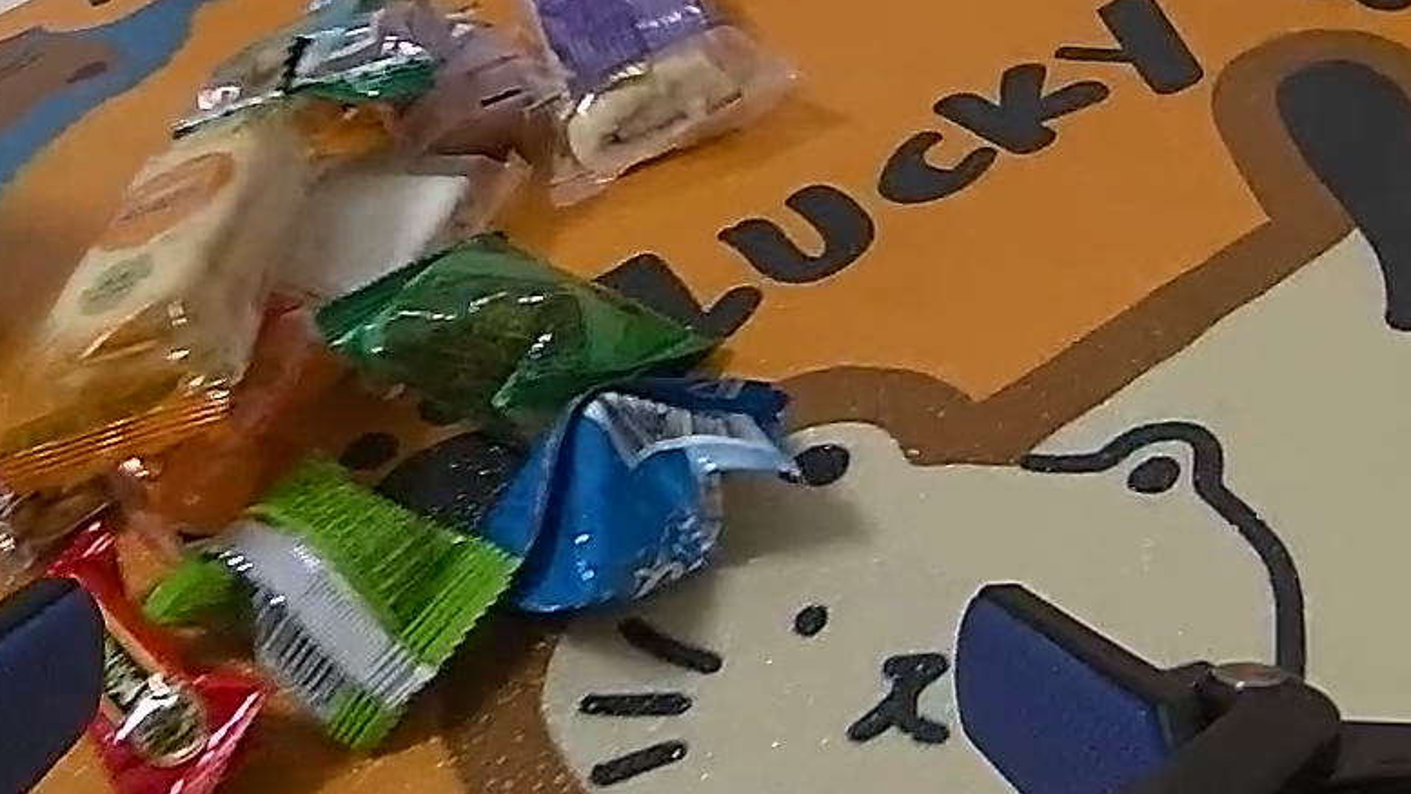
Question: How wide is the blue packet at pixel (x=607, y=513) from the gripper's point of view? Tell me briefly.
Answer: Approximately 3.3 cm.

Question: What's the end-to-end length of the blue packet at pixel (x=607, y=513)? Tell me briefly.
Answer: I'd say 5.2 cm.

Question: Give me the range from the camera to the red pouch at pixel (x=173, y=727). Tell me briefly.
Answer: It's 21.0 cm away.

